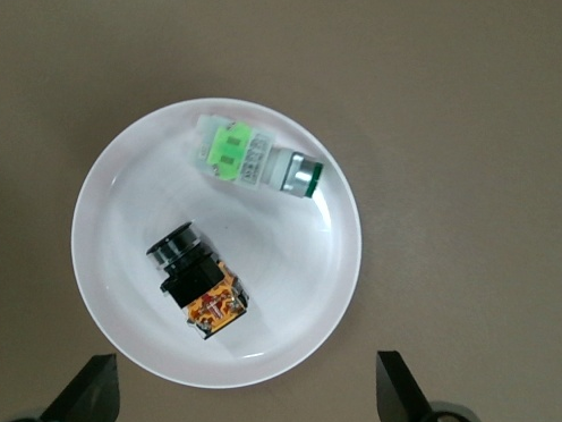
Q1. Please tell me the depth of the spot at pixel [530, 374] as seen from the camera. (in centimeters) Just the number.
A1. 29.9

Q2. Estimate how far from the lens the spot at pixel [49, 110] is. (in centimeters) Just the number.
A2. 29.2

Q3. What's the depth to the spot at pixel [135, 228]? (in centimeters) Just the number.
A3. 29.4

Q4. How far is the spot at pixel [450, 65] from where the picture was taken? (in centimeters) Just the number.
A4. 28.6

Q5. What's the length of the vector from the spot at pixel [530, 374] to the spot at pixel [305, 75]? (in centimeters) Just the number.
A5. 25.2

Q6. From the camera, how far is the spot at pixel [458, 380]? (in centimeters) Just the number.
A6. 30.0

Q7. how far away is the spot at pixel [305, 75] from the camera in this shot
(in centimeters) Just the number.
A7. 28.8

